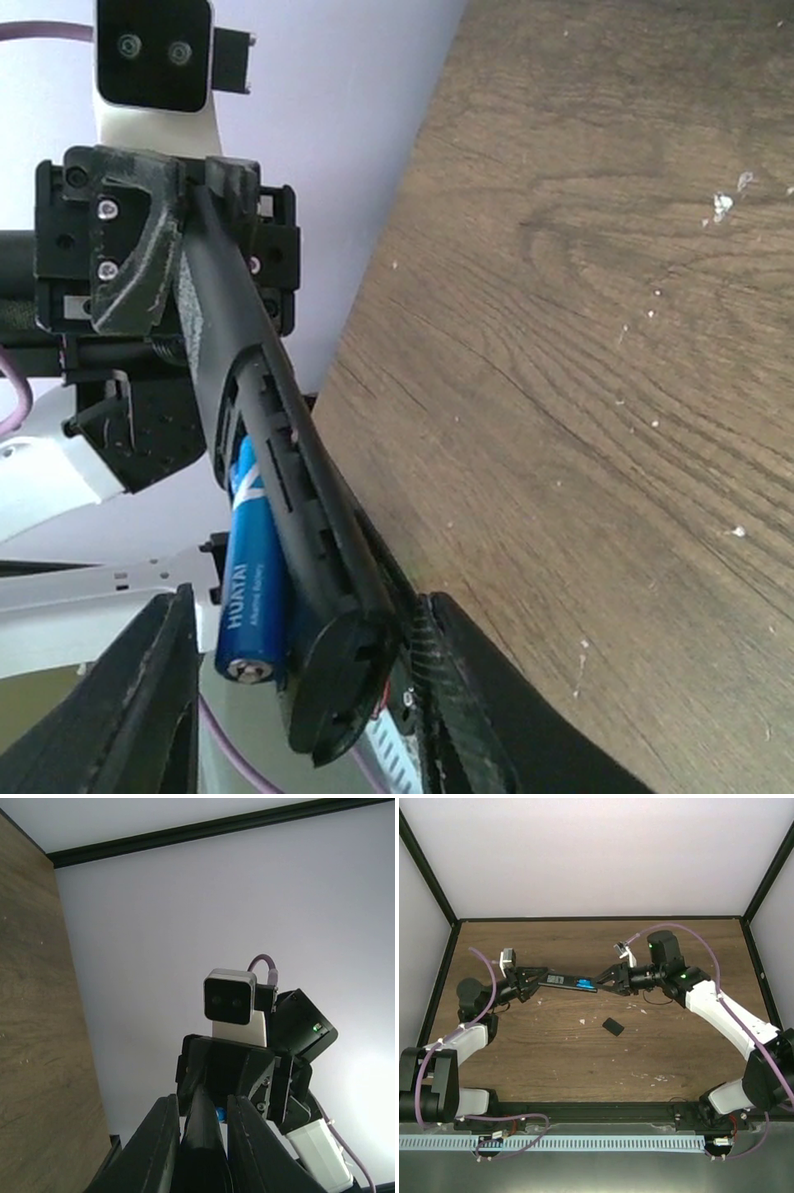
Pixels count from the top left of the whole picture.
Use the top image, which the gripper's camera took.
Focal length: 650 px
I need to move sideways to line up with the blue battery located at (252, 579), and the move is 1.1 centimeters left.
